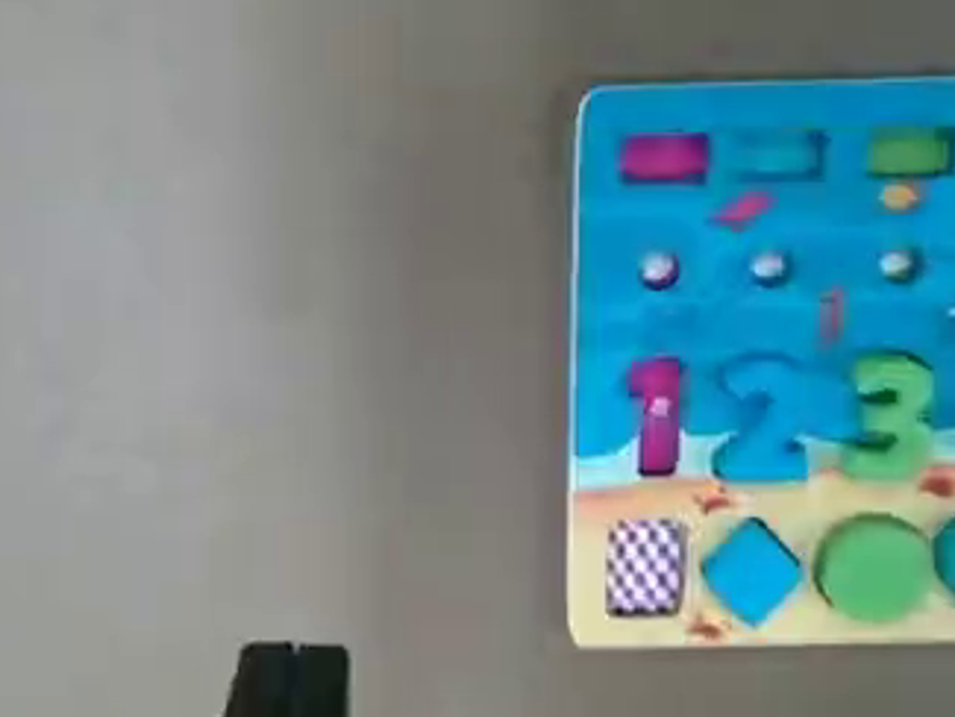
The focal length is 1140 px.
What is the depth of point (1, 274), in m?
0.342
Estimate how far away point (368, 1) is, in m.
0.317
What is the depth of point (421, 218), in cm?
33.4
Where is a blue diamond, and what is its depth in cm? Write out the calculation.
Pixel: (750, 571)
Opposite edges: (722, 601), (780, 543)
Apparent size = √((780 - 722)² + (601 - 543)²) = 82 px
Physical size ≈ 2.6 cm
Distance = focal length × physical size / apparent size = 1140 × 2.6 / 82 = 36.1 cm
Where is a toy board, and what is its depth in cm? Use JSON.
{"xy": [932, 351], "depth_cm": 33.8}
